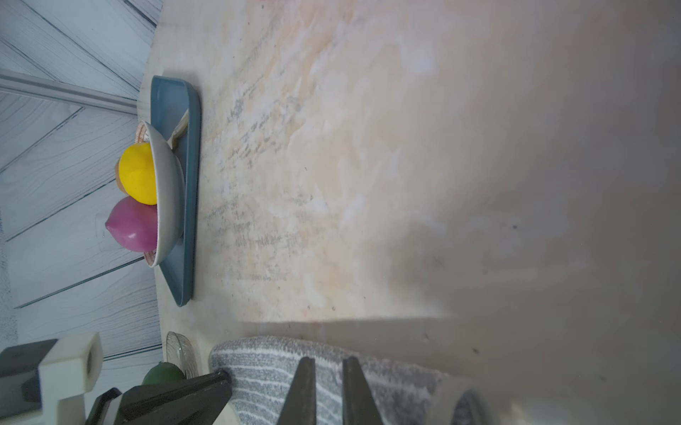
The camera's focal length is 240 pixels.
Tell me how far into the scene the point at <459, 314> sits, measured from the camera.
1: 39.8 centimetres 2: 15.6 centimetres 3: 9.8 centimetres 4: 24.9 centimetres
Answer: 3
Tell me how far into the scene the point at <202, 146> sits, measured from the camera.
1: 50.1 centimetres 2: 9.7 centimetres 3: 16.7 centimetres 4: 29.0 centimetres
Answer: 4
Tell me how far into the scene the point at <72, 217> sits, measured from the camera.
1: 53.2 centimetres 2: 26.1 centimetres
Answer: 1
